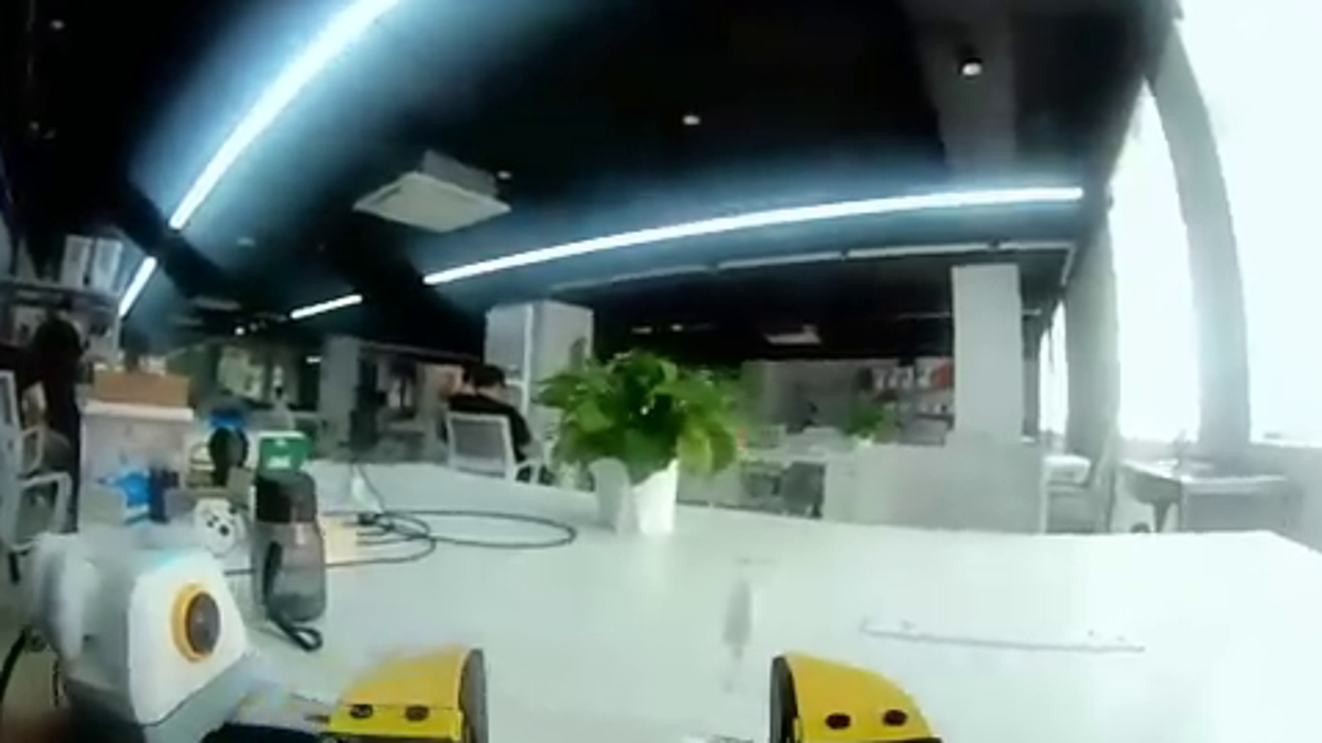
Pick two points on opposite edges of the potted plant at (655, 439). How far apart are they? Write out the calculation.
Actual span ≈ 30.0 cm
Edges: (559, 462), (734, 422)
Span in the image = √((734 - 559)² + (462 - 422)²) = 180 px
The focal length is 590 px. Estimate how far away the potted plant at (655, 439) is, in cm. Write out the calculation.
Distance = focal length · actual span / span in the image = 590 · 30.0 / 180 = 98.3 cm
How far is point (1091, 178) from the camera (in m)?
2.978
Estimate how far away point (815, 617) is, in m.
0.559
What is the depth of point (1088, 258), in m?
3.647
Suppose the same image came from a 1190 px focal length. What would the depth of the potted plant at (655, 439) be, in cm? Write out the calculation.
Distance = focal length · actual span / span in the image = 1190 · 30.0 / 180 = 198.3 cm
